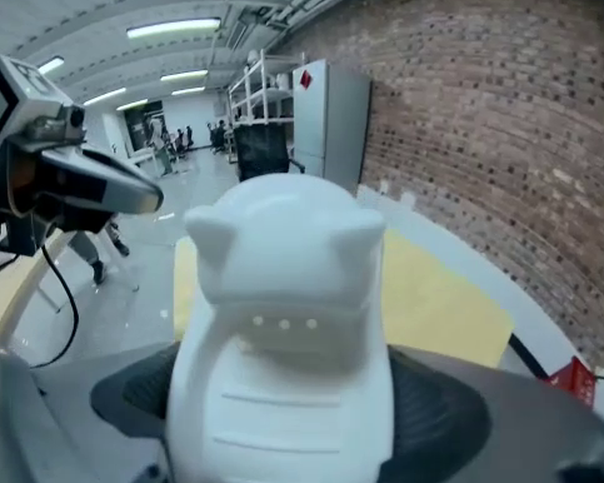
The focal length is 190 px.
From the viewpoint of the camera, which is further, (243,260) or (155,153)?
(155,153)

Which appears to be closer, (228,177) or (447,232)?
(447,232)

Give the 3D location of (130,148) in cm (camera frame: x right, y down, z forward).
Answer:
(-519.7, -300.4, 417.7)

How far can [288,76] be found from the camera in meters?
2.09

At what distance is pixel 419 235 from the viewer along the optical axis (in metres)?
1.55

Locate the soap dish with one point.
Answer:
[283, 305]

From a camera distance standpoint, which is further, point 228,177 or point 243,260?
point 228,177

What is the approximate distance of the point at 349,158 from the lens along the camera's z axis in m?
1.75

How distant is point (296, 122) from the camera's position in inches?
67.17

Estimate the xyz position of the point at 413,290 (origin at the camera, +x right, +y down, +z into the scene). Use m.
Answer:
(0.221, 0.094, 0.341)

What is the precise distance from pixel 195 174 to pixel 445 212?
157.36 inches

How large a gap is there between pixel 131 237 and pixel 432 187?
9.510 ft

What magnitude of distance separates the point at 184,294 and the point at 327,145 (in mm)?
1603

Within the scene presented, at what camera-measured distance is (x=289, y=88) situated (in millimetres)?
2183

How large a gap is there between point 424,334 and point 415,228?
1.57 metres

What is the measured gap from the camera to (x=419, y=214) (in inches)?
59.36

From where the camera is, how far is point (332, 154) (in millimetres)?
1616

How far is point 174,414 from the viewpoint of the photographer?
63mm
